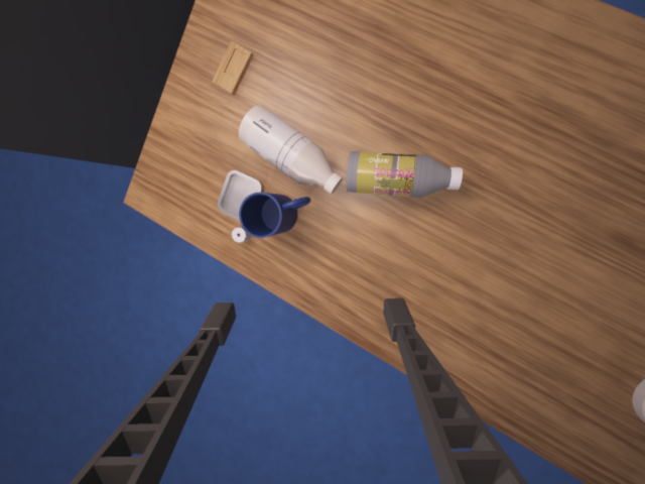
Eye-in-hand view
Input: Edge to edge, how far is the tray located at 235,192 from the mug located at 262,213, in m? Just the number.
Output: 0.006
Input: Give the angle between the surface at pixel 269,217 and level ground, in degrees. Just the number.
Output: 1
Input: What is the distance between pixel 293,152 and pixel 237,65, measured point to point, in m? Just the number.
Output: 0.197
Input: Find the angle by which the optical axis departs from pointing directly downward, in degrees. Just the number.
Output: 14
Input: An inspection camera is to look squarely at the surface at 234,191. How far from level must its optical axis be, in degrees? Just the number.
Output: 89
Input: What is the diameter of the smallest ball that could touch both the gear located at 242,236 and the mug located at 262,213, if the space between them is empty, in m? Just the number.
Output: 0.028
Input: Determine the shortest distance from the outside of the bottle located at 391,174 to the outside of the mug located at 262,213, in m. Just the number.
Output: 0.056
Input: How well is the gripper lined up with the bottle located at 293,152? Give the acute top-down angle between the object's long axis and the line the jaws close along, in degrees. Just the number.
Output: 38
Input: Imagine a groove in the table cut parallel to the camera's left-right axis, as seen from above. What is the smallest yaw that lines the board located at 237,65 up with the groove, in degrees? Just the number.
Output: 58
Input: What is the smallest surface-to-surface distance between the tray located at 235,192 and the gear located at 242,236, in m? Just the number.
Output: 0.009
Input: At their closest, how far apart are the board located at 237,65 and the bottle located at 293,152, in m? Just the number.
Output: 0.071
